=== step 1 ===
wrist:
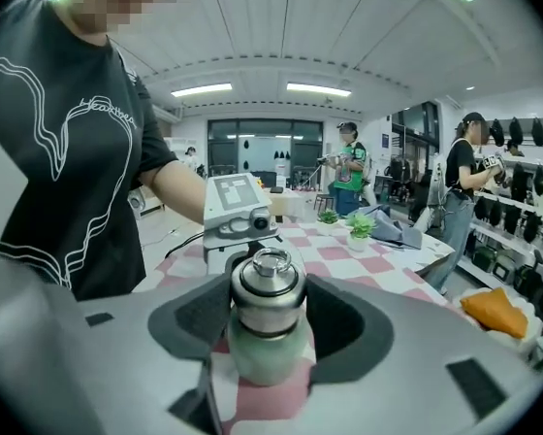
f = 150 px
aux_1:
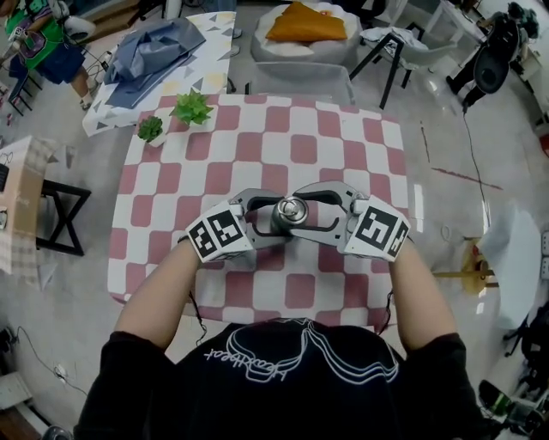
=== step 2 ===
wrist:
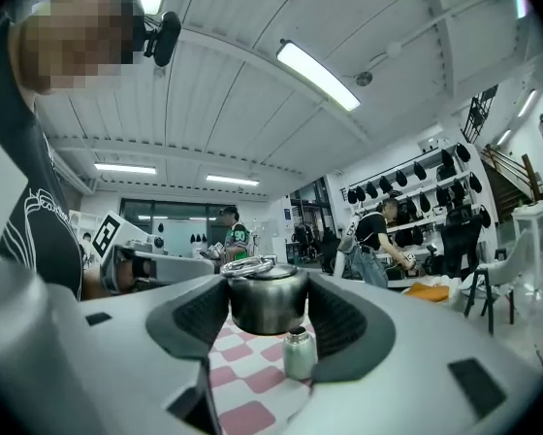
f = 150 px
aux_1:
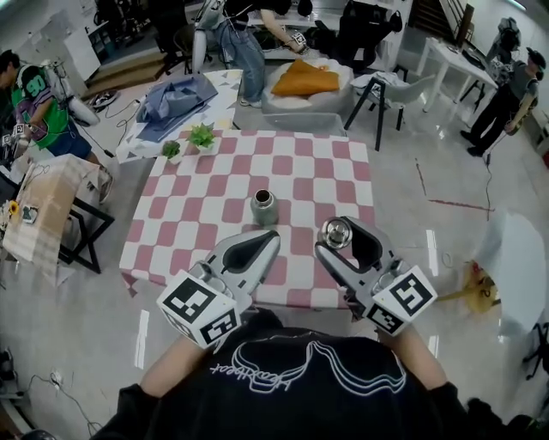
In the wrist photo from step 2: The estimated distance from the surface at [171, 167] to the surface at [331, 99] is 10.5 ft.
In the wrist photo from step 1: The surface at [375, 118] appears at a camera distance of 9.9 ft.
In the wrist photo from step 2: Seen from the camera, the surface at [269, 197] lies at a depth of 17.2 ft.
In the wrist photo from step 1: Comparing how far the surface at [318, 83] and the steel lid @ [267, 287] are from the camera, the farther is the surface at [318, 83].
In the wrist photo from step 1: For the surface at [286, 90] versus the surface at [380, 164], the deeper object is the surface at [380, 164].
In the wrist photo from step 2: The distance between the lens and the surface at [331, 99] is 4.8 ft.
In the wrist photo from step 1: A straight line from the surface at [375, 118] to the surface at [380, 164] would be 4.5 ft long.
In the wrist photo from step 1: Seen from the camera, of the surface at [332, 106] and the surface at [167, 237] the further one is the surface at [332, 106].
